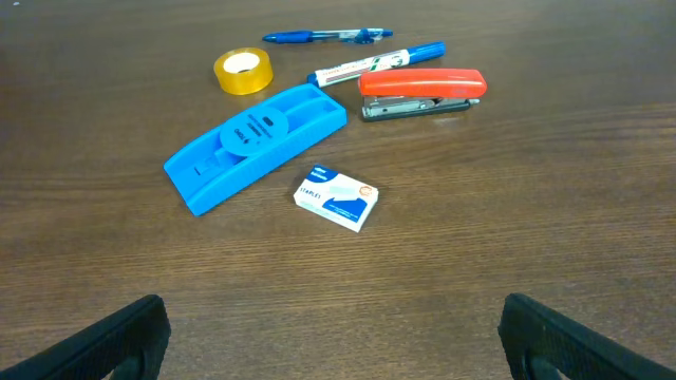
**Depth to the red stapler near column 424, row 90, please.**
27.3 cm

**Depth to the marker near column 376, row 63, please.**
32.5 cm

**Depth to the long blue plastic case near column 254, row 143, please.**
25.8 cm

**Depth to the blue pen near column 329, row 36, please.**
37.5 cm

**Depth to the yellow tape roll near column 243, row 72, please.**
32.3 cm

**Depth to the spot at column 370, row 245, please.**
22.8 cm

